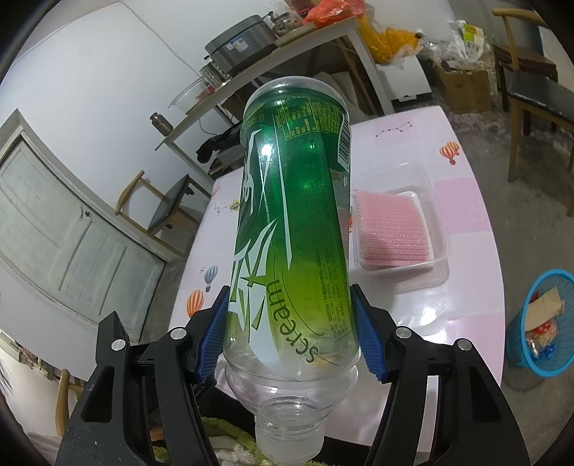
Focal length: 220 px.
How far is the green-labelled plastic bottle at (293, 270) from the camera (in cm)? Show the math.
Physical size ≈ 5.3 cm
Edges: (232, 273), (347, 269)
Apparent size = √((347 − 232)² + (273 − 269)²) = 115 px
Distance from the camera = focal length × physical size ÷ apparent size = 220 × 5.3 ÷ 115 = 10.1 cm
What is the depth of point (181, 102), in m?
0.970
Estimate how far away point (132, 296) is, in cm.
145.6
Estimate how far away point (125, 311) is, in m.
1.367
